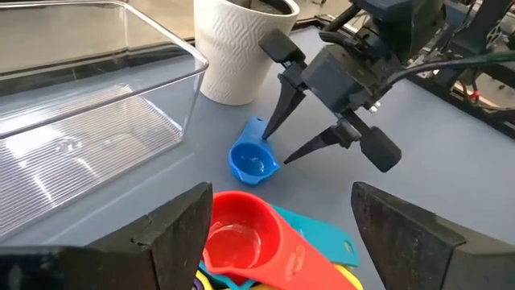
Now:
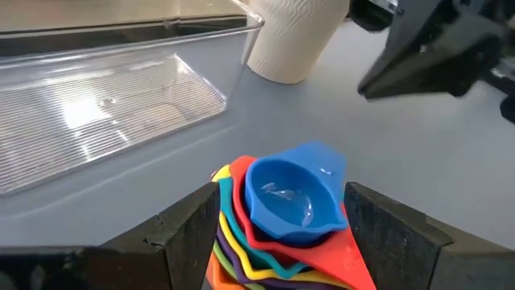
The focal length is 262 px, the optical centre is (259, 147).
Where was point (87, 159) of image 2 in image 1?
[52, 205]
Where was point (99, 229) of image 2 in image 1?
hidden
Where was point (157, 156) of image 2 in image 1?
[123, 192]
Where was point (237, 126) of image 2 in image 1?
[196, 153]
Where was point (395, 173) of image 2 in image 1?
[339, 176]
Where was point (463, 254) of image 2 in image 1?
on the gripper
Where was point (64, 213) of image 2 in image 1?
hidden
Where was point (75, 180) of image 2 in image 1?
[43, 228]
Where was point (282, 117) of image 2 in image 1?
[236, 138]
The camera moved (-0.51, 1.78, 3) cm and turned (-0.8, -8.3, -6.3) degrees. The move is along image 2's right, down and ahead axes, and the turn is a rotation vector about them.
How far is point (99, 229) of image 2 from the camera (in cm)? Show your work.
Same point in image 1: hidden, so can't triangulate
Estimated depth ≈ 17.0 cm
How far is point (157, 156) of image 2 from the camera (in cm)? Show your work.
Same point in image 1: (123, 192)
Lens distortion: small
Corrected for the turn = (123, 192) rotated by (0.8, 8.3, 6.3) degrees = (165, 173)
Shift in y = 173 - 156 = 17 px
Pixels from centre = 173 - 147 = 26 px
Depth = (focal length × move down - pixels from centre × move ahead) / shift = (262 × 1.78 - 26 × 3) / 17 = (466.36 - 78) / 17 = 388.36 / 17 = 22.8 cm
